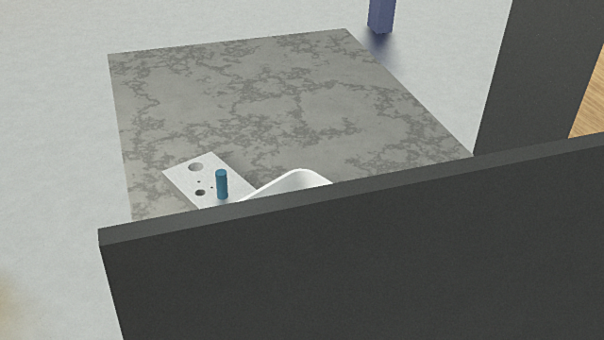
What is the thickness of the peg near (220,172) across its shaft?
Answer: 21 millimetres
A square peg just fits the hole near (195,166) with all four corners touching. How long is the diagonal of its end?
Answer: 31 millimetres
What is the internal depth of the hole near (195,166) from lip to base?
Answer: 11 millimetres
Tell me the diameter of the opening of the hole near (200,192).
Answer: 21 millimetres
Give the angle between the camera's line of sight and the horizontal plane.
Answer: 37 degrees
